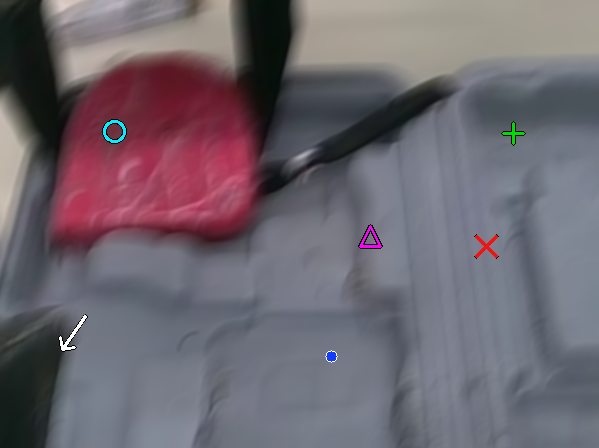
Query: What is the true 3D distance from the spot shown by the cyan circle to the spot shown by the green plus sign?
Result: approximately 12.3 centimetres
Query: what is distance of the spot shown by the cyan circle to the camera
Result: approximately 24.6 centimetres
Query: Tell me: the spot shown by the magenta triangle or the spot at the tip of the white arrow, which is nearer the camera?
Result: the spot at the tip of the white arrow
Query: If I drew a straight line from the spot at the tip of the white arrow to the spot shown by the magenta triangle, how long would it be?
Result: approximately 14.3 centimetres
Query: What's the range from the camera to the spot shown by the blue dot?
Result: approximately 21.9 centimetres
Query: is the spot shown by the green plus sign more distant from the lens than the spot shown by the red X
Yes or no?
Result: yes
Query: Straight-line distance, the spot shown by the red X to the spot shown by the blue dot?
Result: approximately 5.1 centimetres
